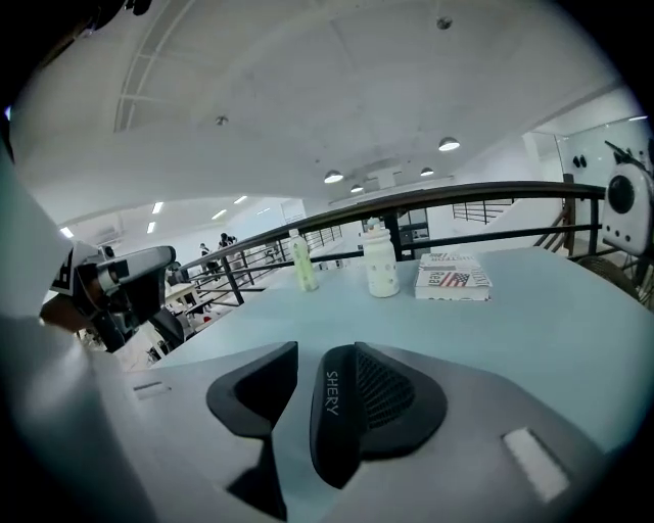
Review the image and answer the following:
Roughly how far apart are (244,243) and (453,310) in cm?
121.4

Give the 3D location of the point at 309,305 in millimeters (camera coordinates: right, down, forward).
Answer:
(-51, 120, 441)

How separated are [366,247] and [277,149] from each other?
464.9 cm

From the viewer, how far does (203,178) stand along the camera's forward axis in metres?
2.237

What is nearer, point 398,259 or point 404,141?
point 398,259

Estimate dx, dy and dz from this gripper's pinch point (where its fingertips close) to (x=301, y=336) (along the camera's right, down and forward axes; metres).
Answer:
(-0.046, 0.102, 0.207)

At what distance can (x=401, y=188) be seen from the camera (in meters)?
6.068

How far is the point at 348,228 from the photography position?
7763mm

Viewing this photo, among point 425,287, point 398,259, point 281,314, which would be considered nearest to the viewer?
point 425,287

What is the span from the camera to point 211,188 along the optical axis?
2424 mm

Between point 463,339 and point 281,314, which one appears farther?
point 281,314

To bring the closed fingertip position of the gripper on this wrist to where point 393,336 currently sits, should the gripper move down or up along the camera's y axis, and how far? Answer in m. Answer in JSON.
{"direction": "down", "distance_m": 0.077}

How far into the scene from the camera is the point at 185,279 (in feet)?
6.644

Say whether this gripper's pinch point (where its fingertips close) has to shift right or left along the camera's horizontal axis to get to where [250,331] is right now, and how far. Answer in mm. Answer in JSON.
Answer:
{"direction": "left", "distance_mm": 195}

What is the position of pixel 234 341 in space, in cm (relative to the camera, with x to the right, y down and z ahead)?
(-23.4, 19.6, 33.5)

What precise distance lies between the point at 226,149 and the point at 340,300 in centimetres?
383.0

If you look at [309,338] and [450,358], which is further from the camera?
[309,338]

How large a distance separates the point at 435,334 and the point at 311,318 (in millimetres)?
276

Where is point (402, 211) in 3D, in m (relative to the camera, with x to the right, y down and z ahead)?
(0.337, -0.236, 0.629)

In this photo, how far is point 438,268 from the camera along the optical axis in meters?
0.378

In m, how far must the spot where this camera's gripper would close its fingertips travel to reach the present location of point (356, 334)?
0.207

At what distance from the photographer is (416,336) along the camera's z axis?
23.4cm

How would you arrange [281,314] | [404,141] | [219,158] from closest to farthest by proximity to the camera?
[281,314]
[219,158]
[404,141]

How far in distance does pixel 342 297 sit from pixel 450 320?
0.275m

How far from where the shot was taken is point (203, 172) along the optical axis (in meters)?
2.198

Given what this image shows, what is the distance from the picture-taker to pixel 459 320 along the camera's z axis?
22.8 centimetres

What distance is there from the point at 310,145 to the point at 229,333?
16.274 ft
